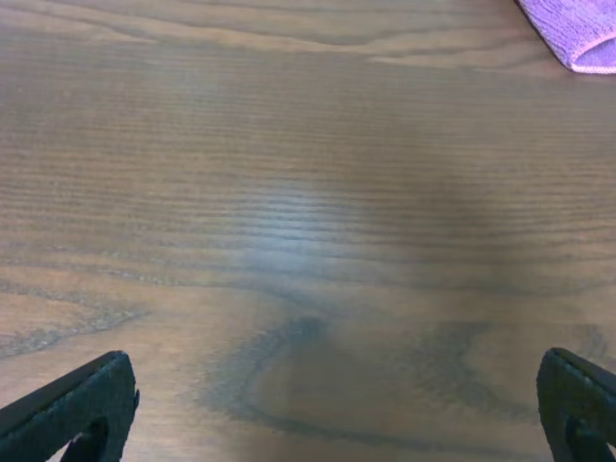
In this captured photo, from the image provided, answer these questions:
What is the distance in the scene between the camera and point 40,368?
177 mm

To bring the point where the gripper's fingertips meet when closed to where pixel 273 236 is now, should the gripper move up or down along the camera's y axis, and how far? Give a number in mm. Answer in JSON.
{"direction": "up", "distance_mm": 32}

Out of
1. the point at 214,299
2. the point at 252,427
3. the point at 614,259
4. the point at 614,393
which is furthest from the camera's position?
the point at 614,259

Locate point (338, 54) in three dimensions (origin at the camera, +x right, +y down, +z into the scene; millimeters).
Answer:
(21, -121, 283)

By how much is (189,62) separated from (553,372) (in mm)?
264

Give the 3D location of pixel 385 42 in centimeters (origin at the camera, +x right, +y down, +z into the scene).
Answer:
(5.5, -13.4, 29.3)

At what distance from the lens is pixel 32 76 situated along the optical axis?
255mm

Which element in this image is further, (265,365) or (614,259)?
(614,259)

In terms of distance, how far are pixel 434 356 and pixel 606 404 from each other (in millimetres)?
124

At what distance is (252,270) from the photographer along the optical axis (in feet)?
0.666

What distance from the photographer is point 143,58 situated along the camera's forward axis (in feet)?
0.882

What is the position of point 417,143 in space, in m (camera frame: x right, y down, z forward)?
(0.067, -0.053, 0.249)

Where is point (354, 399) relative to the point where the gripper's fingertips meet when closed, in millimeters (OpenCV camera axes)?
(15, 38, 82)

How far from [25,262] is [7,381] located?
5.3cm

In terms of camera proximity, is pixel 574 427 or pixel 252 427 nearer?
pixel 574 427

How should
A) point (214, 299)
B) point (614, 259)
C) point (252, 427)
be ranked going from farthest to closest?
point (614, 259) → point (214, 299) → point (252, 427)

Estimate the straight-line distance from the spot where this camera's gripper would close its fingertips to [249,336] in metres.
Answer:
0.098

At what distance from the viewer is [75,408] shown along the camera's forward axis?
0.080 meters

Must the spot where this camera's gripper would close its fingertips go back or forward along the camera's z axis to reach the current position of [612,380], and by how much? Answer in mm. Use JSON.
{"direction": "back", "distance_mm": 23}

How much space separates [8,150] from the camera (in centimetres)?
22.8

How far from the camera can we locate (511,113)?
267mm

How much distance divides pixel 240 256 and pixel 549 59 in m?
0.270

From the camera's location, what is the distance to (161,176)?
22.6 cm

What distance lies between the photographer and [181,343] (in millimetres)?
185

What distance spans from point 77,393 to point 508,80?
1.003 ft

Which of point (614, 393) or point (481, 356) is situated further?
point (481, 356)

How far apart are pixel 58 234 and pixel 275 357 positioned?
0.397 ft
